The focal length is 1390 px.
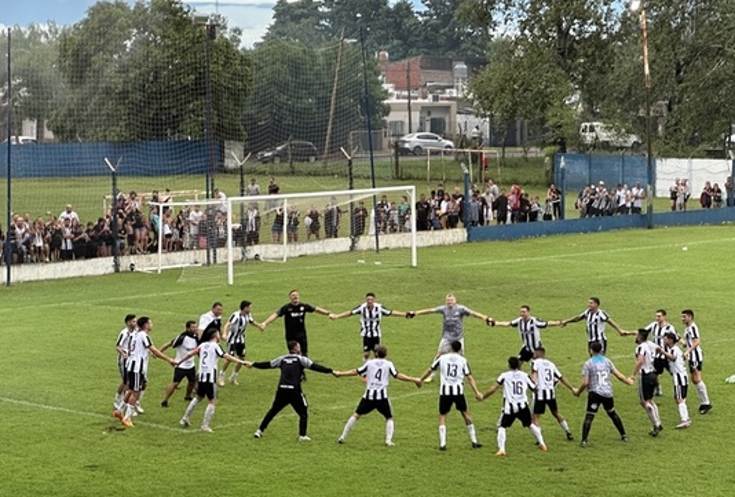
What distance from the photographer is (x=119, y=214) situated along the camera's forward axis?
4817cm

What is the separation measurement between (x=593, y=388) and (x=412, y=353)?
935 cm

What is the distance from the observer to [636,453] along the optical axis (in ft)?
73.4

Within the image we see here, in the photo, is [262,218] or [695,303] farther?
[262,218]

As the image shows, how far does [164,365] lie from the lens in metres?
30.6

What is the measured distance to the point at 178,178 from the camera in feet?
209

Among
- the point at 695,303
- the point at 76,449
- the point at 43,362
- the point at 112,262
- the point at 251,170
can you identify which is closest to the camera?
the point at 76,449

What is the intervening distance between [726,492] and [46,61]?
54.4 meters

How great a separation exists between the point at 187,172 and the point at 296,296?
37255mm

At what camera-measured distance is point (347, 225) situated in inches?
2058

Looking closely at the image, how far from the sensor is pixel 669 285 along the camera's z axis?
42582 mm

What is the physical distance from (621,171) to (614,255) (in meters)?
26.6

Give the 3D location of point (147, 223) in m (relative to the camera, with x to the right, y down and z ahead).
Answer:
(-7.66, -0.86, 48.65)

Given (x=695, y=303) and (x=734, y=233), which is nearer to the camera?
(x=695, y=303)

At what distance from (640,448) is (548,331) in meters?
12.5

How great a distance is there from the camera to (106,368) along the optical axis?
29.9m

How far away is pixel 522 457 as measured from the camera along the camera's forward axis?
72.6ft

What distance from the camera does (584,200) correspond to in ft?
209

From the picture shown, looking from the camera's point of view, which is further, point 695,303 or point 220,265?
point 220,265

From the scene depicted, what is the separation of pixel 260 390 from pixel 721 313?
14739 mm

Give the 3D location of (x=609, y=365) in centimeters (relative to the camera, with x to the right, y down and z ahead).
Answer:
(394, 191, 2256)

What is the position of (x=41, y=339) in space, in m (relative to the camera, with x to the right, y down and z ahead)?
(-7.79, 2.17, 33.38)

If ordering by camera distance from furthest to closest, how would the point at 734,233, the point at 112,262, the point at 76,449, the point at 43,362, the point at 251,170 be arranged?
1. the point at 251,170
2. the point at 734,233
3. the point at 112,262
4. the point at 43,362
5. the point at 76,449
